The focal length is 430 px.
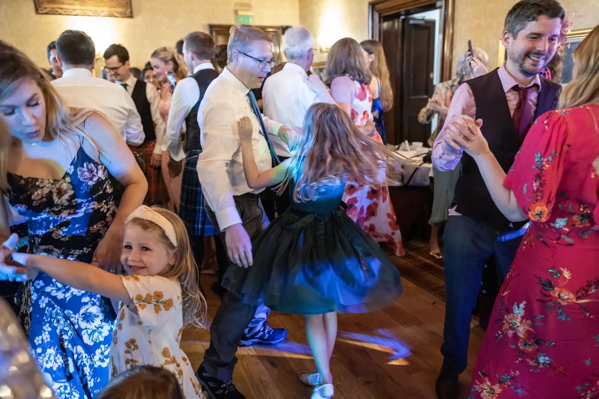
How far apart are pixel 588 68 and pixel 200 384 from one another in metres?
1.78

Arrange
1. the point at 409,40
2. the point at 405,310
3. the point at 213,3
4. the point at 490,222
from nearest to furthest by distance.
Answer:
the point at 490,222
the point at 405,310
the point at 409,40
the point at 213,3

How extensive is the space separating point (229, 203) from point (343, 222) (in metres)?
0.51

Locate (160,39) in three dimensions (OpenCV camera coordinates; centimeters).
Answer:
(-246, -284, 764)

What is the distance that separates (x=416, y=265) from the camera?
11.4ft

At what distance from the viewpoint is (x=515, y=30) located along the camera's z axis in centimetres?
168

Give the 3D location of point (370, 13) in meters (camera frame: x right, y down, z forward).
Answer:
(1.03, -2.73, 6.29)

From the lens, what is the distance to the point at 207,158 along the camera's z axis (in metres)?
1.71

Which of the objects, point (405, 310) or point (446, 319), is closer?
point (446, 319)

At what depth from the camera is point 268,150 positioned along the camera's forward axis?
1.96 meters

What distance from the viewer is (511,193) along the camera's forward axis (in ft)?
4.34

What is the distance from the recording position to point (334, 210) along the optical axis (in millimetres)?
1904

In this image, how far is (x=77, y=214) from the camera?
1435 mm

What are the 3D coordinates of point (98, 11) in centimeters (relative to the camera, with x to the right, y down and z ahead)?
(-335, -314, 718)

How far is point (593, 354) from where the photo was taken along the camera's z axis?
1.27 m

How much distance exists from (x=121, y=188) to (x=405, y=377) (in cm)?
164

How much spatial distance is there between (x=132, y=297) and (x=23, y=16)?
299 inches

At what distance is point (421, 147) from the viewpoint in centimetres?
482

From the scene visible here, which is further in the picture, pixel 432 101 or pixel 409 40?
pixel 409 40

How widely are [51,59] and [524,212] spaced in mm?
3839

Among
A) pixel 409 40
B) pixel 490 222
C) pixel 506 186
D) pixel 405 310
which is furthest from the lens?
pixel 409 40

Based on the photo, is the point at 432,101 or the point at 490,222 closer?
the point at 490,222

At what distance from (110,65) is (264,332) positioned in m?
2.94
